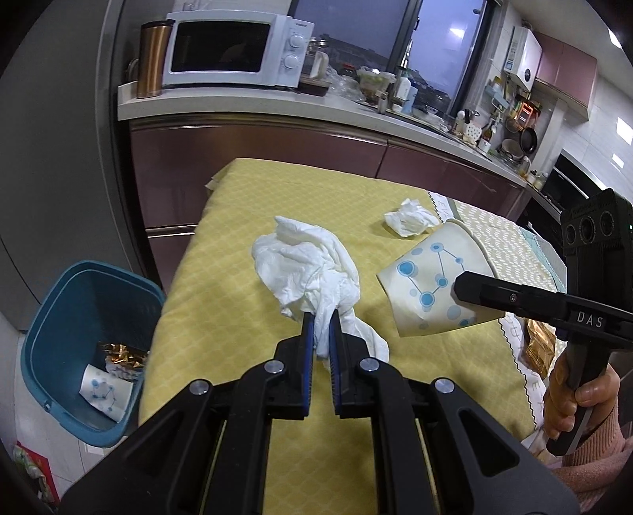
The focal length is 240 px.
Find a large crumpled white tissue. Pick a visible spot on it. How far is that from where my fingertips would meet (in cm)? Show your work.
Where the fingertips would meet: pixel (318, 319), depth ≈ 13.1 cm
Large crumpled white tissue: pixel (309, 266), depth ≈ 13.2 cm
Ahead = object depth − fingertip depth = 13.2 − 13.1 = 0.1 cm
Right of the fingertips ≈ -0.5 cm
Down from the fingertips ≈ -3.0 cm
Straight-line distance = √(ahead² + right² + down²) = √(0.1² + (-0.5)² + (-3.0)²) = 3.0 cm
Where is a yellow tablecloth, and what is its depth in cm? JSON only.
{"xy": [237, 246], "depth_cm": 22.7}
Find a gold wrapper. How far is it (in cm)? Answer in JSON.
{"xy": [123, 355], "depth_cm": 24.4}
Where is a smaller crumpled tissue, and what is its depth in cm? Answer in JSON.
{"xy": [410, 218], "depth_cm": 31.4}
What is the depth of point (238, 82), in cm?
55.3
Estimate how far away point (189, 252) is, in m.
0.21
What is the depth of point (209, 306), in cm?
17.3
